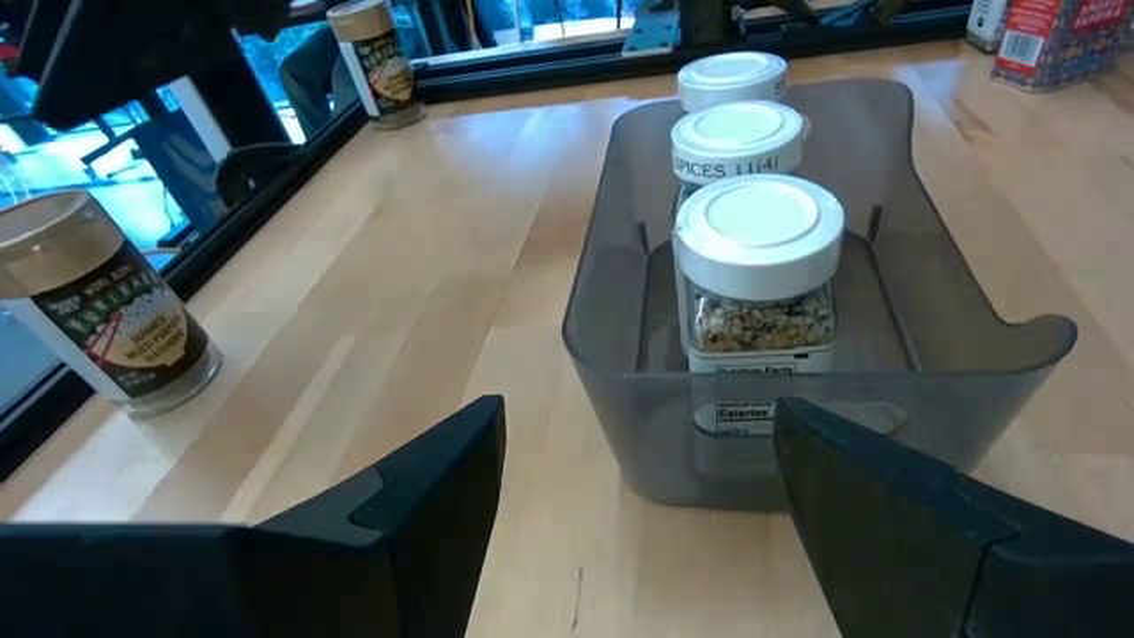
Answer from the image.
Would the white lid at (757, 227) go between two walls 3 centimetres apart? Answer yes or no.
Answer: no
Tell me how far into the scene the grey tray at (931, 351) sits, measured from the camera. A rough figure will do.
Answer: 24 centimetres
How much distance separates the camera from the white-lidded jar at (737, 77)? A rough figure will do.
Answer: 23 centimetres
